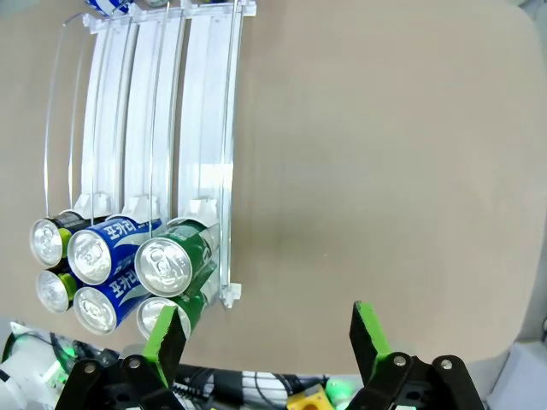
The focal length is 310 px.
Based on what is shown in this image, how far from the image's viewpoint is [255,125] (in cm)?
35.9

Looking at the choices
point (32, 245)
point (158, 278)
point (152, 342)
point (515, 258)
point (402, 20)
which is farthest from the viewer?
point (515, 258)

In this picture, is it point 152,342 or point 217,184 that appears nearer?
point 152,342

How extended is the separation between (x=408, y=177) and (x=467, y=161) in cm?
9.2

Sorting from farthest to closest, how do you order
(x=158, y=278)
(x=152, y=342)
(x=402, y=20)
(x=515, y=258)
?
(x=515, y=258) > (x=402, y=20) > (x=158, y=278) > (x=152, y=342)

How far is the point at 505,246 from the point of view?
37.0 cm

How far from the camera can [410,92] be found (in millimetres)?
346

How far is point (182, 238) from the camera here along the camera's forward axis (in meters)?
0.26

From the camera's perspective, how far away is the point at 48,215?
15.11 inches

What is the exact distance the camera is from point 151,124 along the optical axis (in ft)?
1.16

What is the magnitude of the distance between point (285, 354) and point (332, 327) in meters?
0.07

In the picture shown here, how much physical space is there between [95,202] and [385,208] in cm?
36.8

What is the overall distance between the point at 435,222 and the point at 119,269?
373mm

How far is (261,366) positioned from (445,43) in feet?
1.70

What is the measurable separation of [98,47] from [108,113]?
10.4 centimetres

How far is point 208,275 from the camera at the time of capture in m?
0.32

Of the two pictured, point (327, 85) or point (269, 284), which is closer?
point (327, 85)

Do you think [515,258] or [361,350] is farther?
[515,258]

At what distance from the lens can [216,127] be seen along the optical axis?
354 mm

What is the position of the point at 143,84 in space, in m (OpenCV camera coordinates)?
(-0.167, -0.163, 0.350)

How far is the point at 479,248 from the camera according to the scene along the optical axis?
1.222 ft

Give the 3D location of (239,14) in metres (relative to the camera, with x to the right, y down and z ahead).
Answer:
(-0.043, -0.246, 0.330)

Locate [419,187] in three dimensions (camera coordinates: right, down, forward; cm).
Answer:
(18.3, -3.2, 36.3)
